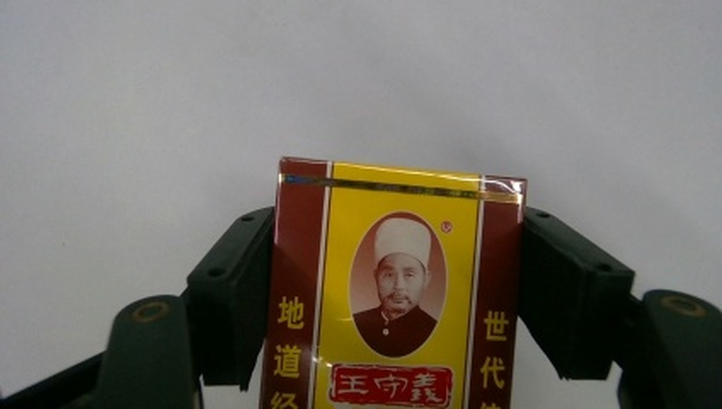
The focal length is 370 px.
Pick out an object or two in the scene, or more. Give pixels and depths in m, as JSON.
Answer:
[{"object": "flat box", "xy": [395, 299], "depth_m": 0.082}]

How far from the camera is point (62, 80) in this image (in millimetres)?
131

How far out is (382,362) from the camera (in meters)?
0.08

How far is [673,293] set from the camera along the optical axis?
2.59 inches

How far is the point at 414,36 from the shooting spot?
0.450 feet

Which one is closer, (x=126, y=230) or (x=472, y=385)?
(x=472, y=385)

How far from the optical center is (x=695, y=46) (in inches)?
5.42

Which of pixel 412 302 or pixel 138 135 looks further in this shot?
pixel 138 135

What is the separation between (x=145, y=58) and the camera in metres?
0.13

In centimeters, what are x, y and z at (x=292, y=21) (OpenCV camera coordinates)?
(-2.5, -6.8, 13.7)

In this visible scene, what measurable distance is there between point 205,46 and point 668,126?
0.559 feet

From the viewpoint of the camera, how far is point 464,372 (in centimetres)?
8.1

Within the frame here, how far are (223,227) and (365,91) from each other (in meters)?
0.07

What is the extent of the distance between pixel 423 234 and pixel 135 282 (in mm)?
98

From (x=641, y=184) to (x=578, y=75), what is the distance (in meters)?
0.04

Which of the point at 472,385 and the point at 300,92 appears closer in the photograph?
the point at 472,385

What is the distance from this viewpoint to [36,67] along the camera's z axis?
0.433 ft

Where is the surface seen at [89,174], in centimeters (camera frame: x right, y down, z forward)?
(-9.3, -1.0, 12.6)
